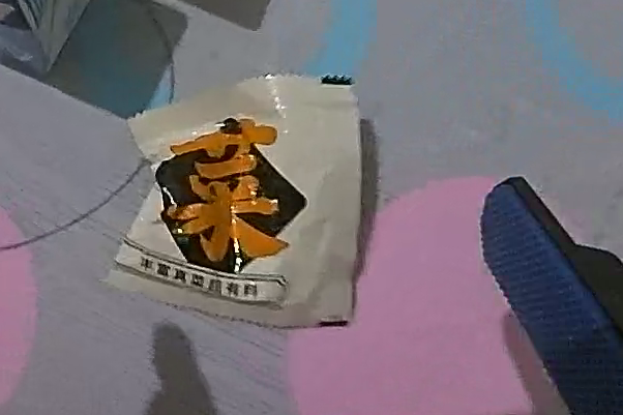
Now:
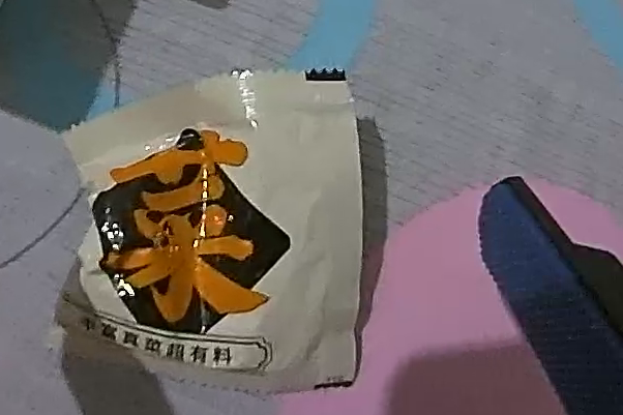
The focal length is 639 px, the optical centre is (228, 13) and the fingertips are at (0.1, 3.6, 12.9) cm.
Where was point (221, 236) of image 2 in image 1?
[253, 198]
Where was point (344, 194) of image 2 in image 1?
[347, 172]
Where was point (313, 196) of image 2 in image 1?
[324, 170]
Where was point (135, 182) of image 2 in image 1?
[189, 155]
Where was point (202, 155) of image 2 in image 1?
[240, 138]
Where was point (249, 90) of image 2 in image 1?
[278, 89]
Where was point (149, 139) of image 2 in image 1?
[197, 125]
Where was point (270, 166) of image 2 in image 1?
[293, 146]
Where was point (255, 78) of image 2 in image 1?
[283, 80]
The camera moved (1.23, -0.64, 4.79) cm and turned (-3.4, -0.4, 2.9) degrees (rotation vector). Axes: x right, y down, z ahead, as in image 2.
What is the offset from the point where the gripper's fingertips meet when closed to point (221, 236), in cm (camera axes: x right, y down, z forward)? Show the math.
Same point in image 1: (253, 198)
Lens distortion: small
Without the rotation = (253, 198) rotated by (3.4, 0.4, -2.9) degrees = (265, 156)
Shift in y = 156 - 236 = -80 px
Pixels from centre = 156 - 13 = 143 px
Depth = (focal length * move down - pixels from centre * move ahead) / shift = (639 * (-0.64) - 143 * 4.79) / (-80) = (-408.96 - 684.97) / (-80) = -1093.93 / (-80) = 13.7 cm
Right of the camera ≈ -0.2 cm
Down from the camera ≈ 4.9 cm
Offset = (right, down, depth) - fingertips = (-0.2, 4.9, 13.7) - (0.1, 3.6, 12.9) = (-0.3, 1.3, 0.8) cm
Would closing now pinch that exact spot? maybe
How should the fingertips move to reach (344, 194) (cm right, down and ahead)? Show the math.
Same point in image 1: (347, 172)
Lens distortion: small
Without the rotation = (347, 172) rotated by (3.4, 0.4, -2.9) degrees = (357, 126)
Shift in y = 126 - 194 = -68 px
Pixels from centre = 126 - 13 = 113 px
Depth = (focal length * move down - pixels from centre * move ahead) / shift = (639 * (-0.64) - 113 * 4.79) / (-68) = (-408.96 - 541.27) / (-68) = -950.23 / (-68) = 14.0 cm
Right of the camera = (x - centre x) * depth / focal length = (344 - 228) * 14.0 / 639 = 2.5 cm
Down from the camera = (y - centre y) * depth / focal length = (194 - 13) * 14.0 / 639 = 4.0 cm
Offset = (right, down, depth) - fingertips = (2.5, 4.0, 14.0) - (0.1, 3.6, 12.9) = (2.4, 0.4, 1.1) cm
Would closing now pinch that exact spot? maybe
